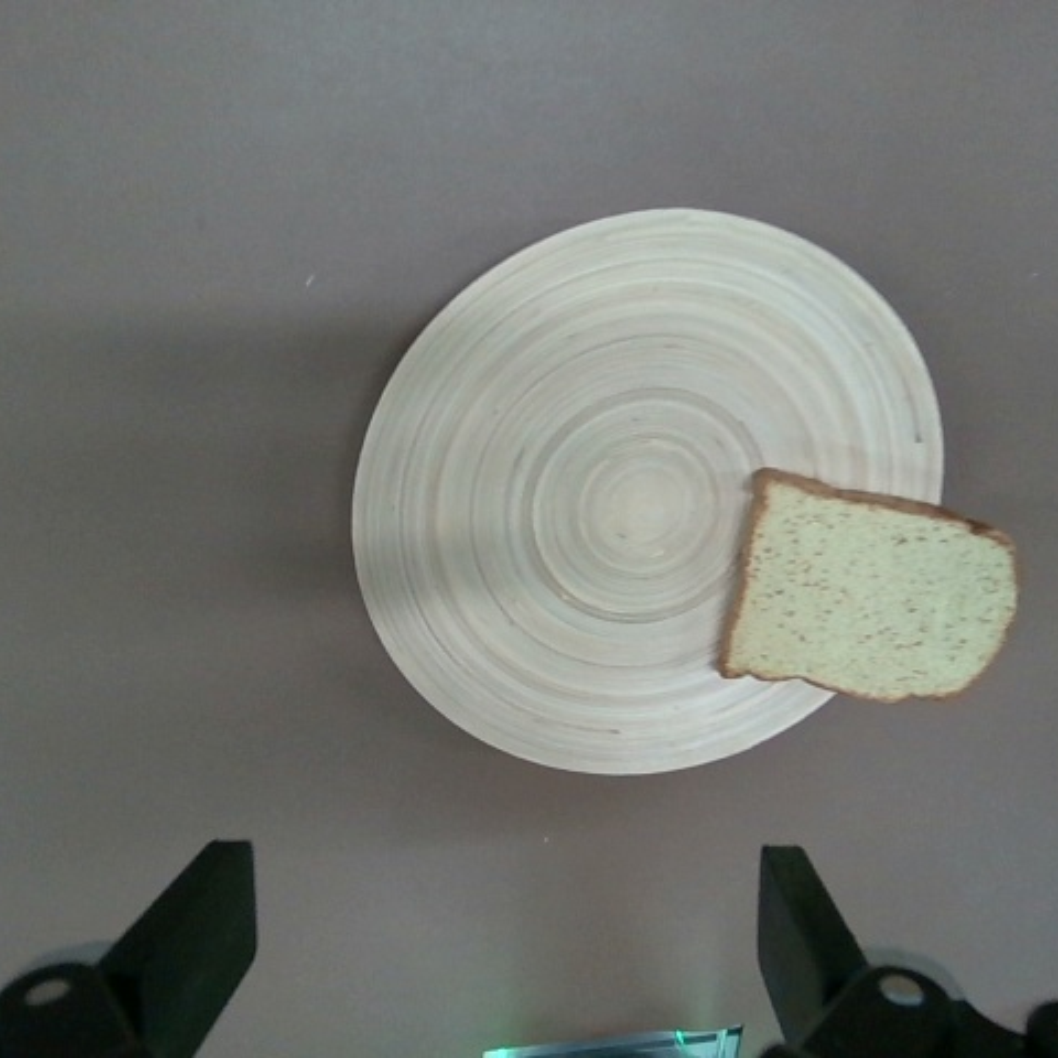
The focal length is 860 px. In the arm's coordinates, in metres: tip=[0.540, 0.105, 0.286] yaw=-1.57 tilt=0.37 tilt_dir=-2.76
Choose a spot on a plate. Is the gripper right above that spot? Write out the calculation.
Plate: at (569, 435)
Where the gripper would land: (458, 439)
Gap right in the image ≈ 0.055 m
Gap up in the image ≈ -0.006 m
Image right, in the arm's axes = (cos(yaw), sin(yaw)) = (cos(-1.57), sin(-1.57)) = (0.001, -1.000)
Image up, in the arm's axes = (-sin(yaw), cos(yaw)) = (1.000, 0.001)
Move = gap right * image right + gap up * image up = 0.055 * (0.001, -1.000) + (-0.006) * (1.000, 0.001) = (-0.006, -0.055) m
Target = tip + move = (0.540, 0.105) + (-0.006, -0.055) = (0.534, 0.050) m
Distance to move = sqrt((-0.006)^2 + (-0.055)^2) = 0.055 m
Lined up (within 0.02 m)? 0.055 >= 0.02, so no
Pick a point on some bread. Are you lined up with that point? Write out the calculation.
Bread: at (873, 596)
Where the gripper would land: (458, 439)
Gap right in the image ≈ 0.206 m
Gap up in the image ≈ -0.089 m
Image right, in the arm's axes = (cos(yaw), sin(yaw)) = (cos(-1.57), sin(-1.57)) = (0.001, -1.000)
Image up, in the arm's axes = (-sin(yaw), cos(yaw)) = (1.000, 0.001)
Move = gap right * image right + gap up * image up = 0.206 * (0.001, -1.000) + (-0.089) * (1.000, 0.001) = (-0.089, -0.206) m
Target = tip + move = (0.540, 0.105) + (-0.089, -0.206) = (0.451, -0.101) m
Distance to move = sqrt((-0.089)^2 + (-0.206)^2) = 0.224 m
Lined up (within 0.02 m)? 0.224 >= 0.02, so no
